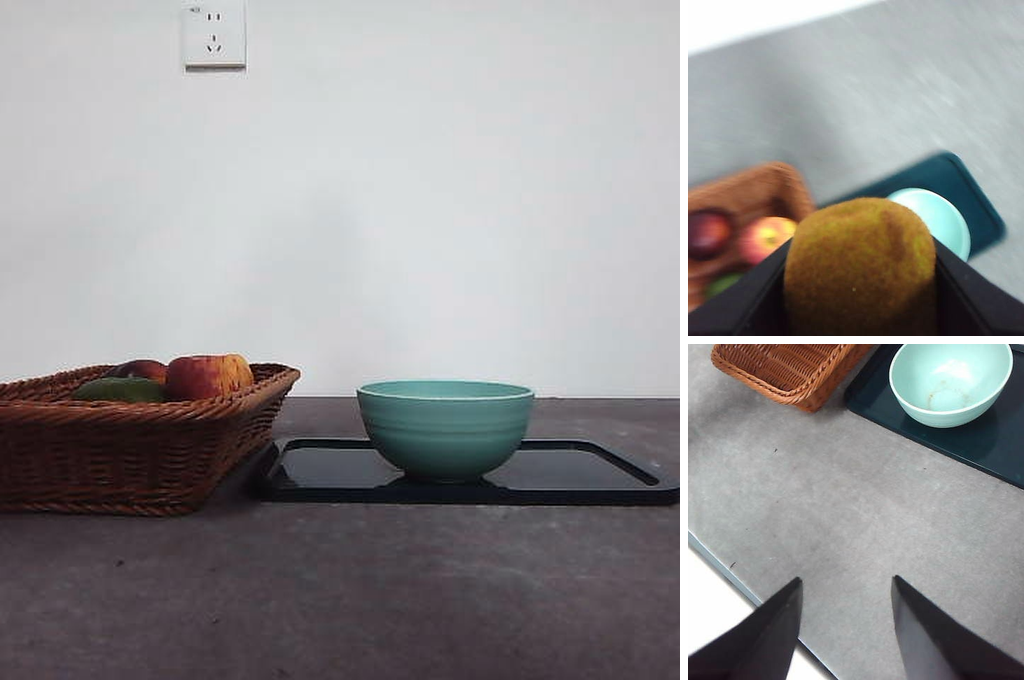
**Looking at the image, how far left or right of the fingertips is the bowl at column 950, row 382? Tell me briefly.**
It's 12.5 cm to the right.

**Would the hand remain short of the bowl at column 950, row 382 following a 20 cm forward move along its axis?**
Yes.

